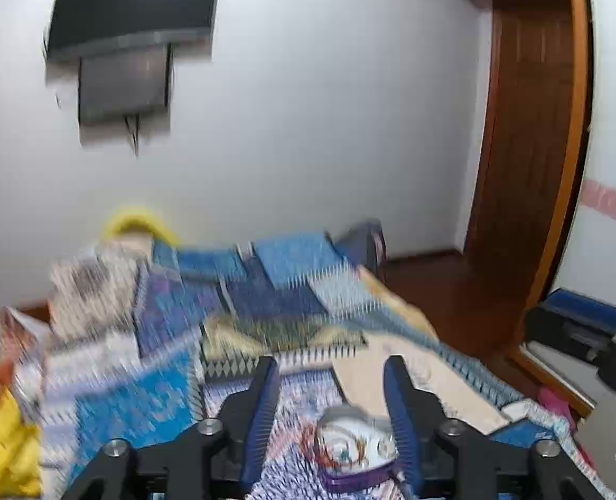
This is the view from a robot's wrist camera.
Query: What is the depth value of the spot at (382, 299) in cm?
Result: 72.7 cm.
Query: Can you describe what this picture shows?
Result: A robot gripper's two dark fingers reach toward a small purple-rimmed container of odds and ends on a patchwork cloth, in a room with pale walls and a brown door.
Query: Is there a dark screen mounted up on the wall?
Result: Yes, at the upper left
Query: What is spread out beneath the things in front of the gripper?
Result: A patchwork cloth
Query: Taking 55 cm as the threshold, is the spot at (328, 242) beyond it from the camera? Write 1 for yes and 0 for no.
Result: 1
